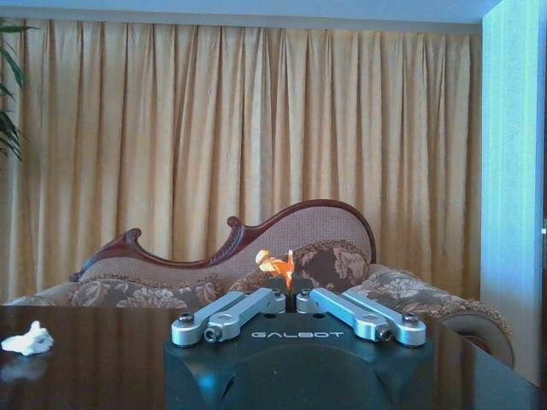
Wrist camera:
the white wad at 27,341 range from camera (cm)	48
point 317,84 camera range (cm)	247
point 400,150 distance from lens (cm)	247
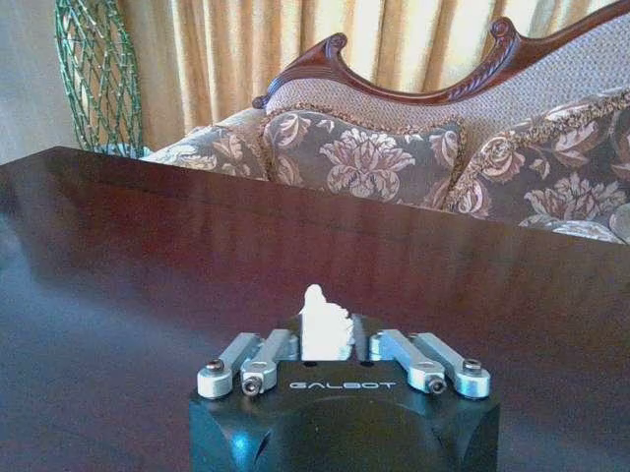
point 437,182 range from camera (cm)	129
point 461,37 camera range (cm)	174
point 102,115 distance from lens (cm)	174
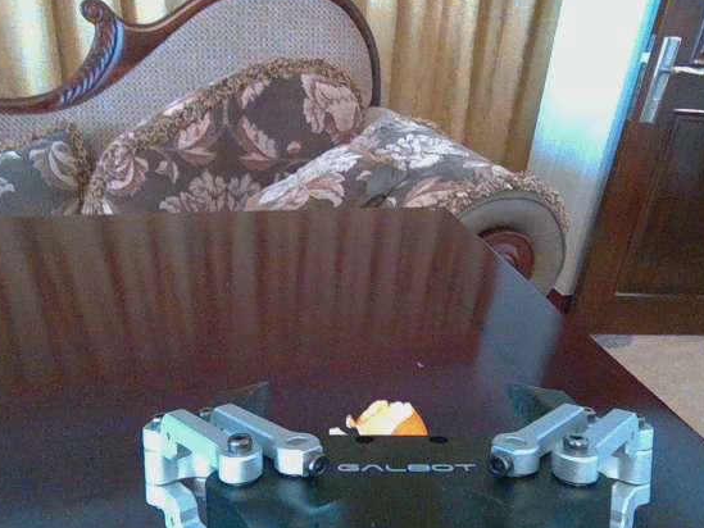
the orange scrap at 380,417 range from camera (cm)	23
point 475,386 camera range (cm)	29
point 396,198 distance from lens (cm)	105
